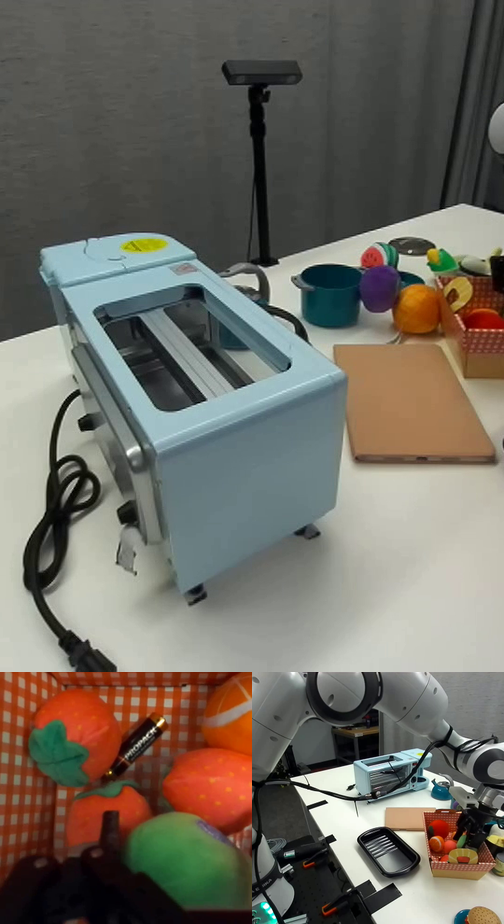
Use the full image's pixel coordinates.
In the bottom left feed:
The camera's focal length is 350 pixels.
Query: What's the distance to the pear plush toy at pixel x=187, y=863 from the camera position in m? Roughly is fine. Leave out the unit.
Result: 0.13
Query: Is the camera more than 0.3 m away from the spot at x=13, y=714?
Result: No
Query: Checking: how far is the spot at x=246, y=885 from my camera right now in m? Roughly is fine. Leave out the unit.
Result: 0.14
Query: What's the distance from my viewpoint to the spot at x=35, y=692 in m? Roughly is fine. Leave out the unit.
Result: 0.19
